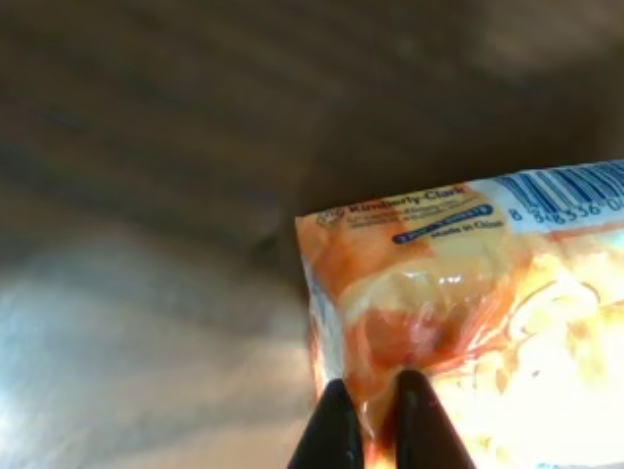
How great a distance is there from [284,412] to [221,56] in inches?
2.70

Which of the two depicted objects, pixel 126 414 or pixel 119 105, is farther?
pixel 126 414

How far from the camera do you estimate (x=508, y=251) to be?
0.089 m

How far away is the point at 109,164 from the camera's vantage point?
3.29 inches

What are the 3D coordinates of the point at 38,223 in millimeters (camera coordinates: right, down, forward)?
(-35, -2, 84)

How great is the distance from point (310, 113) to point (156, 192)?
2.4cm

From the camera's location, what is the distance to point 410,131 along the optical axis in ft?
0.319

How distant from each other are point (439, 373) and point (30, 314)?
5.7 cm

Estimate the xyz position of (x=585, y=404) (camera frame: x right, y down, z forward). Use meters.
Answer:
(0.046, 0.028, 0.104)

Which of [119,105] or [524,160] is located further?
[524,160]

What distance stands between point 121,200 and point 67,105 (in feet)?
0.048

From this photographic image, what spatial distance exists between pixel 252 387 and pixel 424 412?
4.3 centimetres

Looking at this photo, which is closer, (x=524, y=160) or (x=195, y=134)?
(x=195, y=134)

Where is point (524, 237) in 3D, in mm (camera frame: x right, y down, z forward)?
(31, 0, 91)

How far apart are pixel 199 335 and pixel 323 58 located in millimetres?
48

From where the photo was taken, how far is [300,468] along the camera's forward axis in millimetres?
70

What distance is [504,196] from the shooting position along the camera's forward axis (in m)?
0.100

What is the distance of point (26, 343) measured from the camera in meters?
0.093

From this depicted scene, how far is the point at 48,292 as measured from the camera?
0.090 m

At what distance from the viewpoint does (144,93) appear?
80 millimetres

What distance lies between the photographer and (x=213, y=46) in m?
0.080
